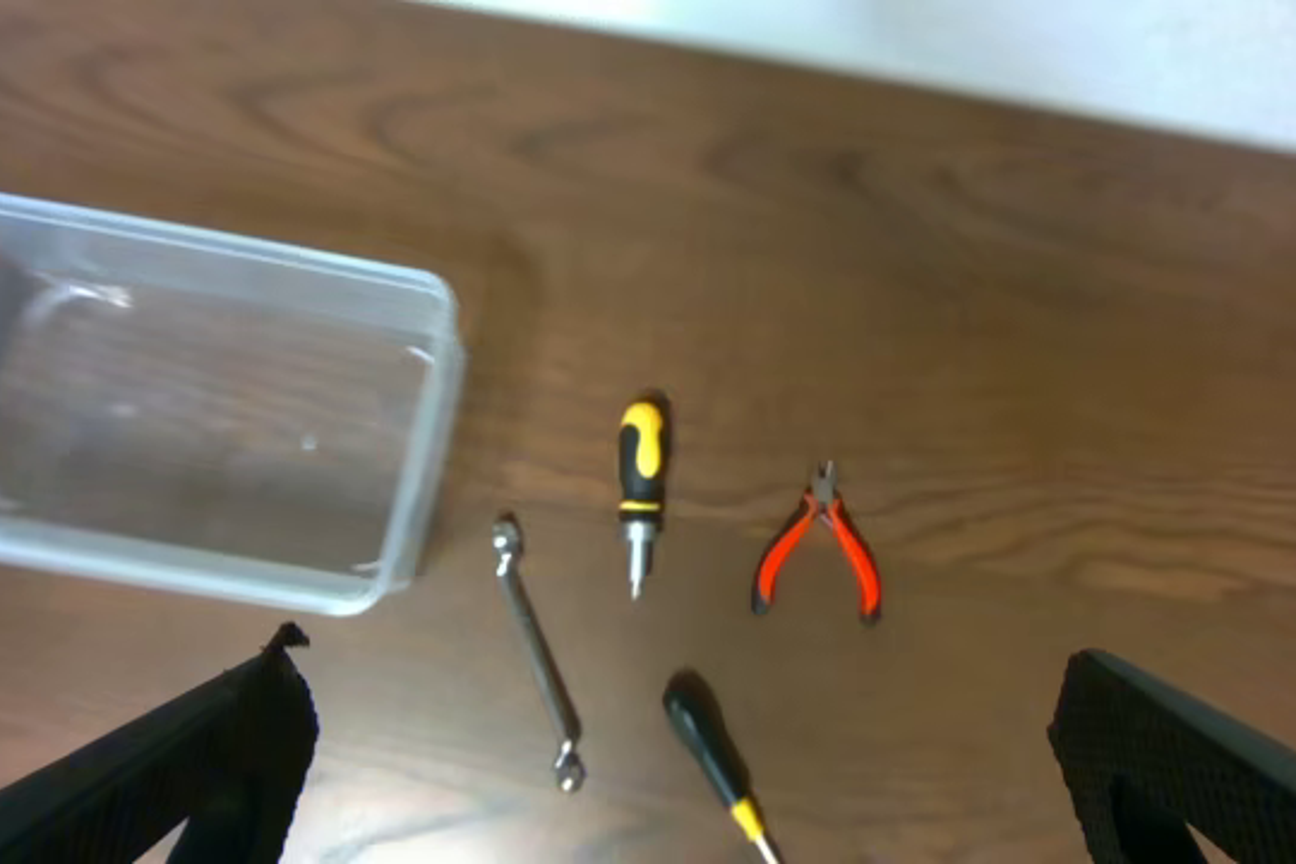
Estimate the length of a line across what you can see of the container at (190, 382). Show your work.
Actual span: about 19.6 cm
Edge pixels: (136, 583), (198, 231)
Span in the image = sqrt((198 - 136)^2 + (583 - 231)^2) = 357 px
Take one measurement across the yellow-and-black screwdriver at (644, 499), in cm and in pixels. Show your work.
Actual span: about 11.3 cm
Edge pixels: (644, 397), (644, 577)
Span in the image = 577 - 397 = 180 px
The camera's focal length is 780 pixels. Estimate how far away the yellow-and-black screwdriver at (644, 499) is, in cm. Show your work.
Distance = focal length * actual span / span in the image = 780 * 11.3 / 180 = 49.0 cm
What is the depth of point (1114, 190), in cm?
57.1
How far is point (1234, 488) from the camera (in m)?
0.528
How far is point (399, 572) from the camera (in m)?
0.471
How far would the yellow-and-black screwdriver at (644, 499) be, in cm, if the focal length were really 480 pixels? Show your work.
Distance = focal length * actual span / span in the image = 480 * 11.3 / 180 = 30.1 cm
